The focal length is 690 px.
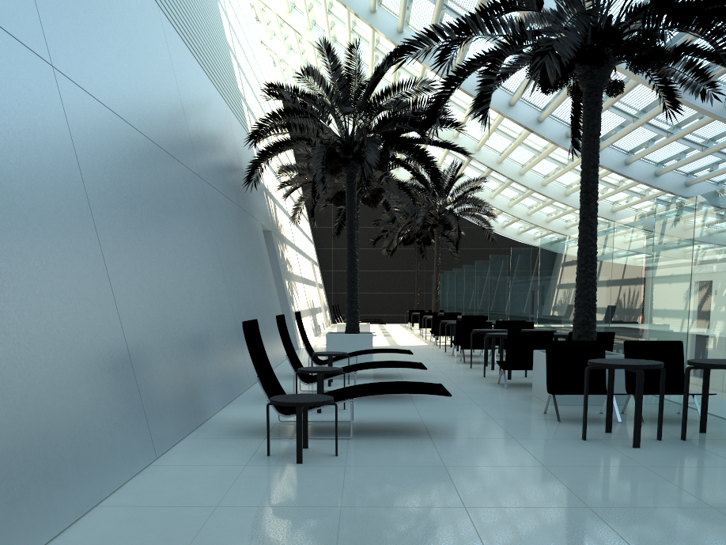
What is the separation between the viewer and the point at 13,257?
426 centimetres

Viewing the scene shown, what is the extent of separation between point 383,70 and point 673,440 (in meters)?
10.5

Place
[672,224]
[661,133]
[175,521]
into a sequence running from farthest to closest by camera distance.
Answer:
1. [661,133]
2. [672,224]
3. [175,521]

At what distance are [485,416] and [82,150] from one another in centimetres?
503

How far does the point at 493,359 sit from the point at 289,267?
9.92 metres

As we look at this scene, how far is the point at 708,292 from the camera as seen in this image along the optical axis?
8438 mm

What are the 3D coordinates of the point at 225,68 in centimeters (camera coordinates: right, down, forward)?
(-329, -479, 1755)

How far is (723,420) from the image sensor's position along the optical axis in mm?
7715

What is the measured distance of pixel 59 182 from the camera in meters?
5.32

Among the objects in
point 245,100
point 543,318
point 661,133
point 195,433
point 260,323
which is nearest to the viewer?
point 195,433

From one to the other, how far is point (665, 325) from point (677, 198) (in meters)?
1.58

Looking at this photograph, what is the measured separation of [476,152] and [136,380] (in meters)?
23.1

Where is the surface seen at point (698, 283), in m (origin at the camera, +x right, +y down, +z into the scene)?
(4.17, 0.15, 8.70)

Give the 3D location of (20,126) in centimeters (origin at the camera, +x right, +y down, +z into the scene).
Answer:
(-233, -97, 491)

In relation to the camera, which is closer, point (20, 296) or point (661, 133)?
point (20, 296)

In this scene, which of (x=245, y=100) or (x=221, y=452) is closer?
(x=221, y=452)

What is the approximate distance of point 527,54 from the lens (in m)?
10.5

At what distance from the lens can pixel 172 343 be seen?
279 inches

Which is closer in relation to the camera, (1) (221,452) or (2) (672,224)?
(1) (221,452)

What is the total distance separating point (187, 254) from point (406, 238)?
2801 centimetres

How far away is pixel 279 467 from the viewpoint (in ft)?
17.9

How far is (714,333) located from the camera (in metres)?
8.20

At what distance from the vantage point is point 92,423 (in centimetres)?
467
